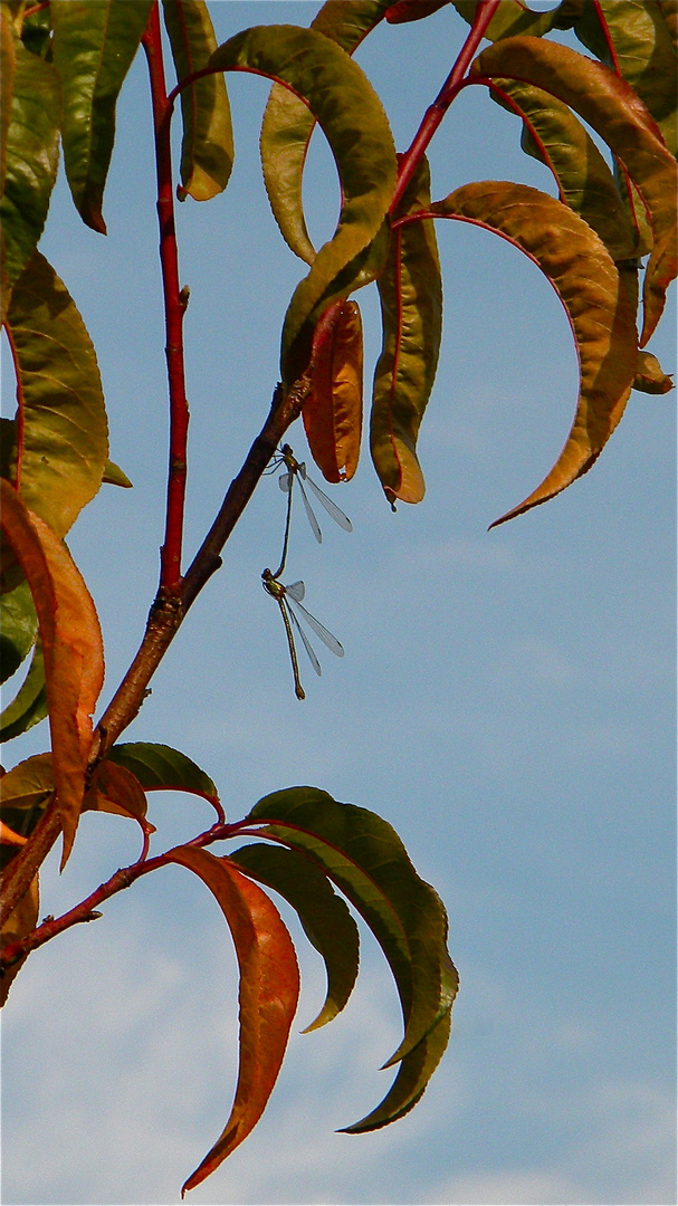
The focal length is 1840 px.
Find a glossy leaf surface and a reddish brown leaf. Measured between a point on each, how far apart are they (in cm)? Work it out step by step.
Glossy leaf surface: pixel (347, 149), depth ≈ 43.7 cm
Reddish brown leaf: pixel (255, 995), depth ≈ 45.7 cm
Difference across the image ≈ 20.7 cm
Depth difference = 45.7 - 43.7 = 2.0 cm
Distance = √(difference across the image² + depth difference²) = √(20.7² + 2.0²) = 20.8 cm
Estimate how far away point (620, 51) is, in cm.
49.7
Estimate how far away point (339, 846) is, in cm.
49.6
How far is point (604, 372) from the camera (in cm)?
45.5
